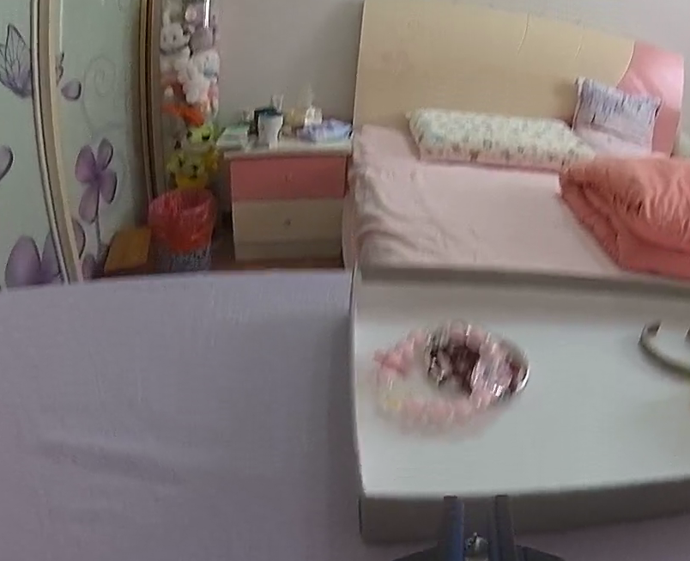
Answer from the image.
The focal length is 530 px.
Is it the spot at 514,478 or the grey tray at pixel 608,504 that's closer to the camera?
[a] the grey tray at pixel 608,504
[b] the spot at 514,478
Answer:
a
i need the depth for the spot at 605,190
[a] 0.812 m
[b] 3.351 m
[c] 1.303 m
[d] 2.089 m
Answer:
c
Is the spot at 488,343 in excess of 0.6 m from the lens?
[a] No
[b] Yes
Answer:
a
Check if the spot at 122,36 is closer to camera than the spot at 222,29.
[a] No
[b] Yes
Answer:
b
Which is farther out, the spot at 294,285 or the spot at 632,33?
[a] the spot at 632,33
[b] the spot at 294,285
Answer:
a
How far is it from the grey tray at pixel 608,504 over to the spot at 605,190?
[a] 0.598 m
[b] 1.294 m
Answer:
b
